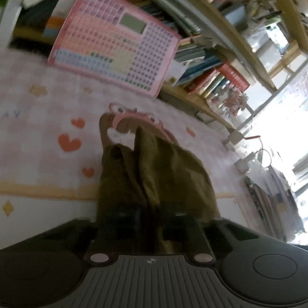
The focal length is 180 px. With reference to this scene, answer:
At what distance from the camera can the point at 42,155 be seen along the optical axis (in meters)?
0.184

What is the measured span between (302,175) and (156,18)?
352.4 cm

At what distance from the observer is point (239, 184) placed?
0.499m

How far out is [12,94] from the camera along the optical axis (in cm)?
20.0

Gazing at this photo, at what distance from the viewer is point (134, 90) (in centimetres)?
44.4

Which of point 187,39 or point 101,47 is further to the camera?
point 187,39

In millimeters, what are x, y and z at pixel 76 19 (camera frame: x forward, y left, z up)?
(277, 165, 296)

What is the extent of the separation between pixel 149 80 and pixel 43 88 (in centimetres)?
28.4

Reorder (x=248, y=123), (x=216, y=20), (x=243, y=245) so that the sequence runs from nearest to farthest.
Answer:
(x=243, y=245) < (x=216, y=20) < (x=248, y=123)

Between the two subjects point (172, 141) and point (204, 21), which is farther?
point (204, 21)

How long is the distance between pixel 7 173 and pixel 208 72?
64.1cm

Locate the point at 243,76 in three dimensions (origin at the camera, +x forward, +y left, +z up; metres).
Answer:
(0.621, -0.369, 0.326)

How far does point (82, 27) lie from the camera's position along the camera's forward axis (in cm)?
29.5

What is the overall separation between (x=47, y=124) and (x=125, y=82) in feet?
0.851

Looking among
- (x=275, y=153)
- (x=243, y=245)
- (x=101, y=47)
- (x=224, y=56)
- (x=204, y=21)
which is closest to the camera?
(x=243, y=245)

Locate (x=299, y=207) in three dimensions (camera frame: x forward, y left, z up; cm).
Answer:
(40.4, -46.0, -16.0)

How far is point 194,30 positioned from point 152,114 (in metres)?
0.275

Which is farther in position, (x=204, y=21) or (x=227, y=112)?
(x=227, y=112)

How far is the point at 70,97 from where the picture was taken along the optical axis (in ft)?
0.922

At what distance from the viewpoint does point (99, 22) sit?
30.8cm

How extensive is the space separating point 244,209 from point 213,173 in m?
0.135

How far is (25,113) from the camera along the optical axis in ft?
0.655

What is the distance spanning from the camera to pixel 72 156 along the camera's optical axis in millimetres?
211
